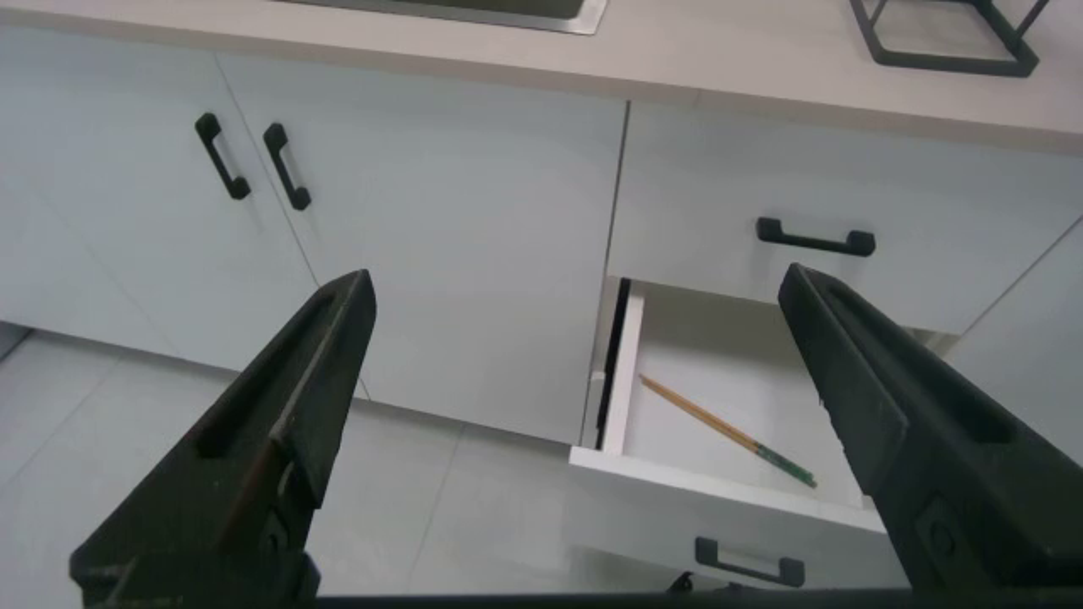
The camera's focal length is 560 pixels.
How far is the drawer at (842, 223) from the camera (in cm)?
48.1
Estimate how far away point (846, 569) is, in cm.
51.3
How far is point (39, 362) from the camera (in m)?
1.162
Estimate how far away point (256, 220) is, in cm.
67.8
